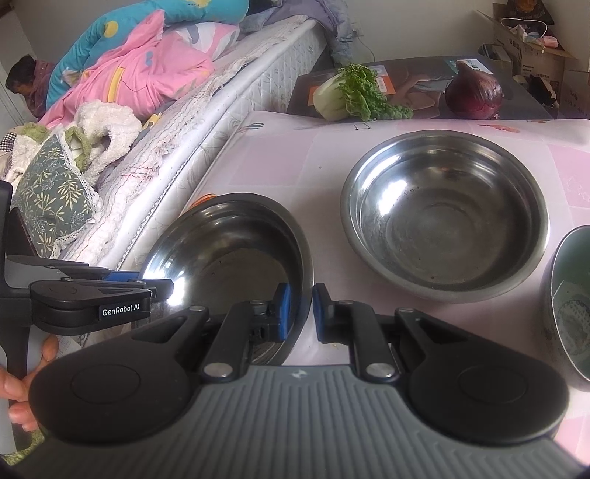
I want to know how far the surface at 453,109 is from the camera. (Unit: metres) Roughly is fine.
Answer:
0.37 metres.
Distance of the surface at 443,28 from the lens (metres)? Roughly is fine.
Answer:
1.07 metres.
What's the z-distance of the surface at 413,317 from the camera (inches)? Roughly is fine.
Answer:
3 inches.
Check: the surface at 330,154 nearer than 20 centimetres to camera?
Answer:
No.
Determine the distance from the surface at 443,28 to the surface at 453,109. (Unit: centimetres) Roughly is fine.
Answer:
126 centimetres.
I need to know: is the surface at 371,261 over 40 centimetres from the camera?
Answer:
No.
